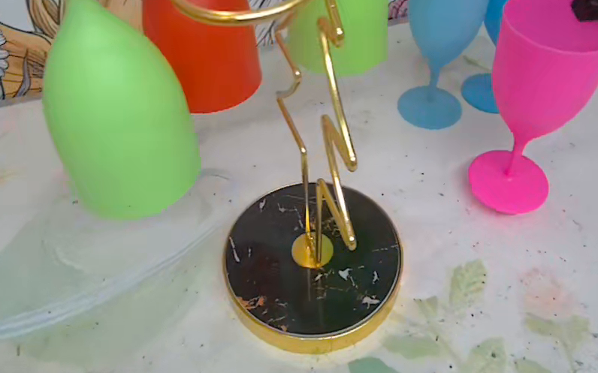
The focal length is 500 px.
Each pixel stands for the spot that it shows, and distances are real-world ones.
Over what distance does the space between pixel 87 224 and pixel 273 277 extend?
0.199 m

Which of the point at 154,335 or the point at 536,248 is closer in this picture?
the point at 154,335

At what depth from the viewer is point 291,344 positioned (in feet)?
1.295

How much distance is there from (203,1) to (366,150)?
0.878 feet

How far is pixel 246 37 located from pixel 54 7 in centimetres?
37.2

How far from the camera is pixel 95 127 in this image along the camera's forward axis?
25.7cm

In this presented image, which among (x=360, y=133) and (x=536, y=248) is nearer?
(x=536, y=248)

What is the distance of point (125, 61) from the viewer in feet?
0.843

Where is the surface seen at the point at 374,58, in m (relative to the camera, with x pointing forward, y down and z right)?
(0.401, -0.097, 0.061)

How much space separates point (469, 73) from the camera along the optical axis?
0.632 m

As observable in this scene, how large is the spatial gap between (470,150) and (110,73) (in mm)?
402

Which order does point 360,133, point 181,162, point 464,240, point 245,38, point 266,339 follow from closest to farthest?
1. point 181,162
2. point 245,38
3. point 266,339
4. point 464,240
5. point 360,133

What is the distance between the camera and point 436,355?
395 mm

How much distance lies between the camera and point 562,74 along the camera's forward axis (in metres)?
0.354

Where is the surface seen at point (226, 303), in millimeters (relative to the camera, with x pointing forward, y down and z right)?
(435, 90, -60)

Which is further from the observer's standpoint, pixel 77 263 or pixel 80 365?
pixel 77 263

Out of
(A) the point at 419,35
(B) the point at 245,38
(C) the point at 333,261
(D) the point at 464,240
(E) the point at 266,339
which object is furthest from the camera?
(A) the point at 419,35

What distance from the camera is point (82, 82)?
25.0 centimetres

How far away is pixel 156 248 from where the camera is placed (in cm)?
47.4

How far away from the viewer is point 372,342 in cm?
40.5

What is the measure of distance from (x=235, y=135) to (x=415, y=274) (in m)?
0.250

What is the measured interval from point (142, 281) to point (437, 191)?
0.289 metres

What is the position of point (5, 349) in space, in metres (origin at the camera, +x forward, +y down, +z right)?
(0.418, 0.119, -0.230)
